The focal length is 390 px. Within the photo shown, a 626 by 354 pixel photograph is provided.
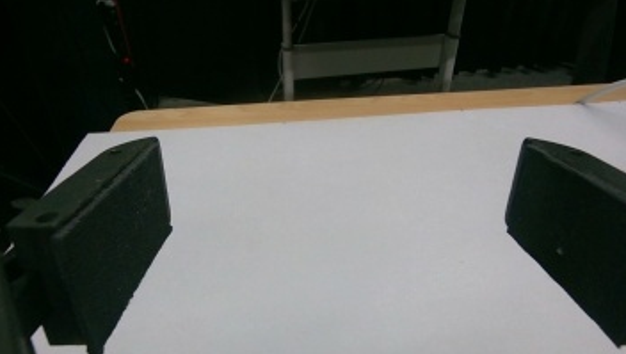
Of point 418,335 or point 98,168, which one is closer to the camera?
point 98,168

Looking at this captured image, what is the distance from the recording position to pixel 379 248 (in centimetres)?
26.8

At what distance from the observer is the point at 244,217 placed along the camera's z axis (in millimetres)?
296

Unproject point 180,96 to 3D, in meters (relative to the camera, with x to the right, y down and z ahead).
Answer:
(-0.709, -0.428, 2.053)

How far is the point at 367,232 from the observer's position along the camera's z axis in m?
0.282

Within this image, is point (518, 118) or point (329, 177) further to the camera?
point (518, 118)

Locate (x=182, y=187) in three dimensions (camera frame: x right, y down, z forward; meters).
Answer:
(-0.113, 0.009, 0.332)

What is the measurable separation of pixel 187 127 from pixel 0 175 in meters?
1.028

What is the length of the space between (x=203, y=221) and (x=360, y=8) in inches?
77.90

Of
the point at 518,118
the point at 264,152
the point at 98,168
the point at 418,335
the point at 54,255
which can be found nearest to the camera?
the point at 54,255

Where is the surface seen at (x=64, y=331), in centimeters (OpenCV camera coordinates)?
(-4.4, 2.7, 6.8)

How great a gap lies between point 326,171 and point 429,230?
0.108 metres

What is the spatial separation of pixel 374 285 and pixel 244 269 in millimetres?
84

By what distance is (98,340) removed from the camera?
0.231ft

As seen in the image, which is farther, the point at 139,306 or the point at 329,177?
the point at 329,177

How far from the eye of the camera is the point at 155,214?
0.301ft

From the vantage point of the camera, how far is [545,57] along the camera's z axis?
2199 mm

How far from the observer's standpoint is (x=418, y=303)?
23.0 centimetres

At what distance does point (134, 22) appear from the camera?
1.824 metres

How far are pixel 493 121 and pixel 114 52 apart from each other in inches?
66.12

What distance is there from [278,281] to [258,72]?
1899 mm

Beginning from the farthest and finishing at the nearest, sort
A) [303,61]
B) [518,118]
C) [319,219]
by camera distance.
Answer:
[303,61] > [518,118] > [319,219]

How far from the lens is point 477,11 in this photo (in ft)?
6.731
